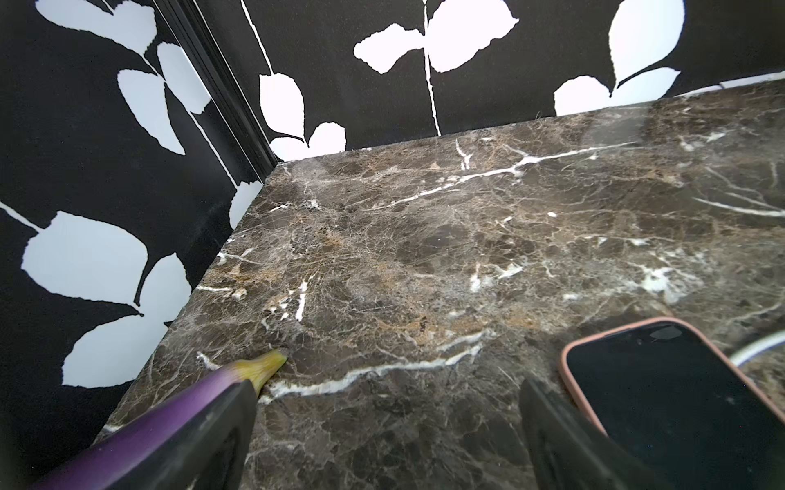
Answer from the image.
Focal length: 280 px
- Is the gripper's aim off the pink-cased phone by no more than 0.05 m? Format: JSON
- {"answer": false}
- What is the depth gap between the gripper fingertips and the pink-cased phone, along the approach direction only in metres? Format: JSON
- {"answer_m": 0.040}
